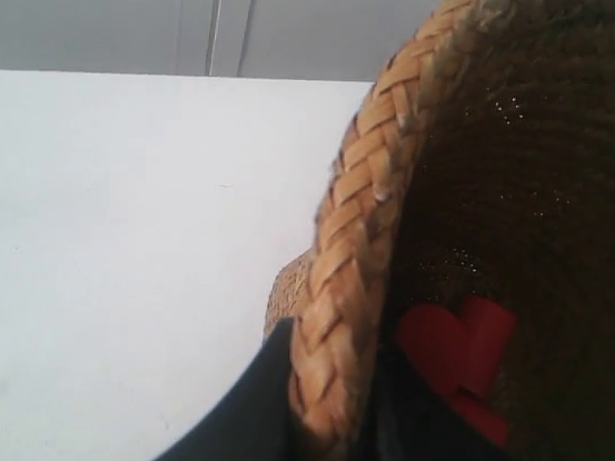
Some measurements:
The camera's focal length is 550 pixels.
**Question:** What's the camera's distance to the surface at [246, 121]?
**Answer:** The surface at [246, 121] appears at a camera distance of 57.3 cm.

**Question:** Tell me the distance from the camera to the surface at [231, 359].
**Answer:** The surface at [231, 359] lies at roughly 42.0 cm from the camera.

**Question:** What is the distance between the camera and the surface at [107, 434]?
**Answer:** Along the camera's viewing axis, the surface at [107, 434] is 37.1 cm out.

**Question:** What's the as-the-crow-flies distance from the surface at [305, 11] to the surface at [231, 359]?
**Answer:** The surface at [305, 11] and the surface at [231, 359] are 44.7 cm apart.

